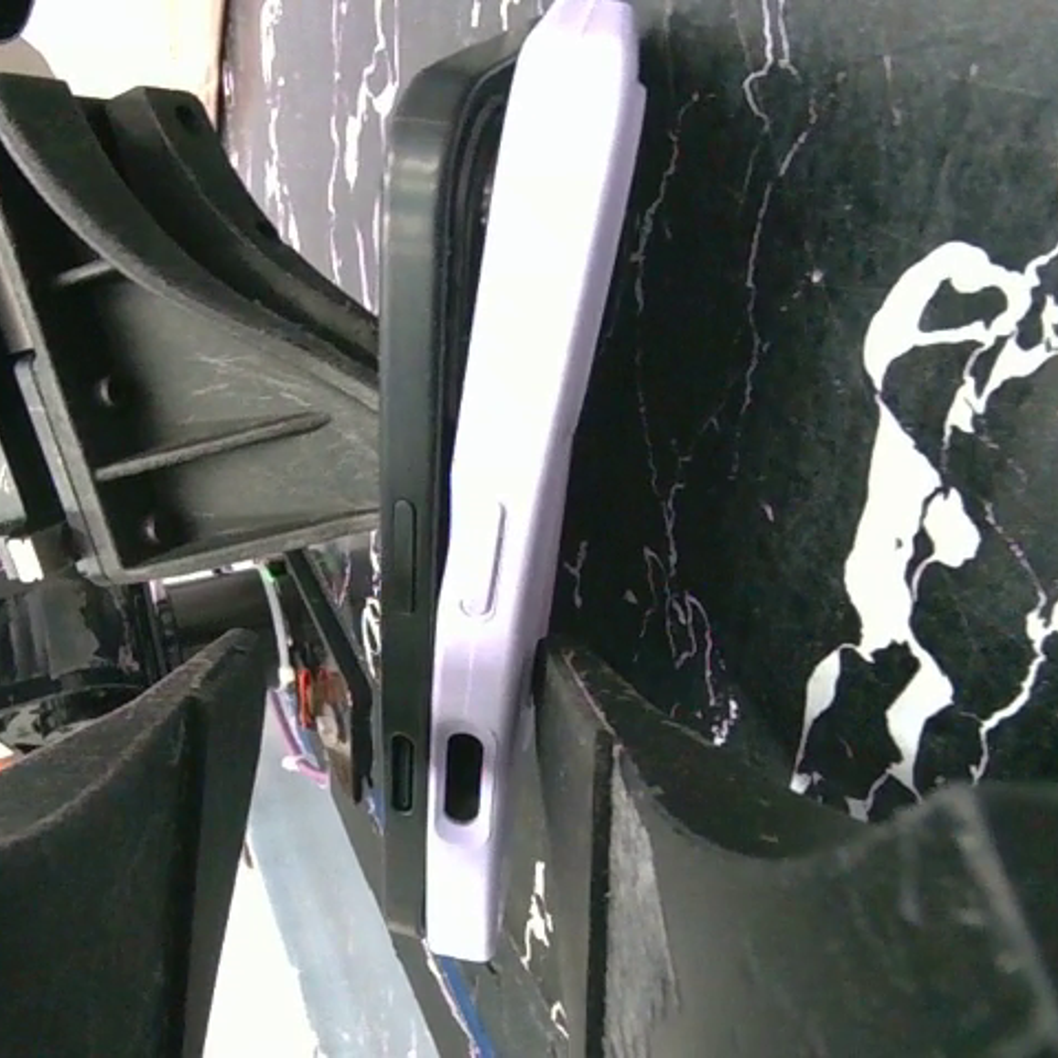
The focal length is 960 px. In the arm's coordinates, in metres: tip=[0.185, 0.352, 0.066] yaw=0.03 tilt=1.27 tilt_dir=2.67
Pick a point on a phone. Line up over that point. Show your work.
Phone: at (452, 100)
Where the gripper would land: (668, 601)
Gap right in the picture ≈ 0.010 m (measured parallel to the ground, though from here the point appears left of the landing spot)
Gap up in the picture ≈ 0.078 m
Picture right, in the arm's axes = (cos(yaw), sin(yaw)) = (cos(0.03), sin(0.03)) = (1.000, 0.030)
Picture up, in the arm's axes = (-sin(yaw), cos(yaw)) = (-0.030, 1.000)
Move = gap right * picture right + gap up * picture up = 0.010 * (1.000, 0.030) + 0.078 * (-0.030, 1.000) = (0.008, 0.078) m
New position = tip + move = (0.185, 0.352) + (0.008, 0.078) = (0.193, 0.430) m
Distance to move = sqrt(0.008^2 + 0.078^2) = 0.078 m
Already lined up (within 0.02 m)? 0.078 >= 0.02, so no
